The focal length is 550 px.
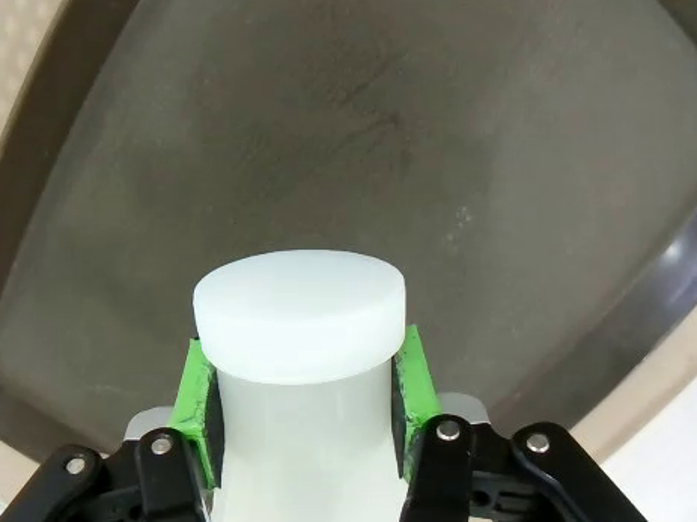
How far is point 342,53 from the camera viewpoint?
0.195 meters

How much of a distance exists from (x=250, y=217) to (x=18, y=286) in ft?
0.413

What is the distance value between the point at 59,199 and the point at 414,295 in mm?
165

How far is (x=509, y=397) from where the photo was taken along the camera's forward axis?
0.278 m

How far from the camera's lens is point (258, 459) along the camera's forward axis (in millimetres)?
127

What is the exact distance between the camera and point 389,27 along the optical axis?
19.1 cm

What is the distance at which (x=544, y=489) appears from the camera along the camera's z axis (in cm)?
9.4

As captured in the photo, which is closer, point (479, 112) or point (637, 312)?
point (479, 112)

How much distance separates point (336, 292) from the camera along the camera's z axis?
126 mm

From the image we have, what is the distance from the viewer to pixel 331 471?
0.419 feet

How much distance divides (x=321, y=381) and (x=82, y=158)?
6.07 inches

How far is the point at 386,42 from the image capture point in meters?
0.193

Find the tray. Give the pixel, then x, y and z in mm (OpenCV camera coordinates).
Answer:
(345,95), at (-1, -63, 202)

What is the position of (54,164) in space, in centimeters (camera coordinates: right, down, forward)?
(-12.3, -4.0, 20.4)

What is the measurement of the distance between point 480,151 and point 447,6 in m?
0.059

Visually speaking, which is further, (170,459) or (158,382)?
(158,382)

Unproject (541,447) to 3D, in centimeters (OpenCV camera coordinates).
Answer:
(3.9, 3.8, 10.2)

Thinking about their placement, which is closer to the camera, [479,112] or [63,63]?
[63,63]
